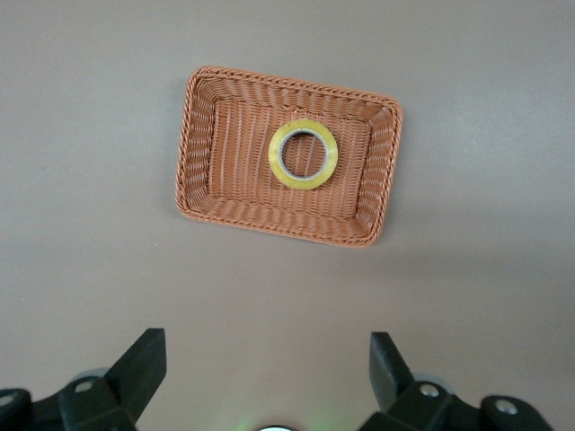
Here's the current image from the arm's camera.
Estimate how far from the lens the spot at pixel (181,17) is. Use centimetres. -> around 58.5 centimeters
Can you tell how far the spot at pixel (534,170) is from the camera, in centimetres? -> around 60.7 centimeters
Could you estimate how far the tape is from the camera, in centimetres? -> around 61.3 centimeters
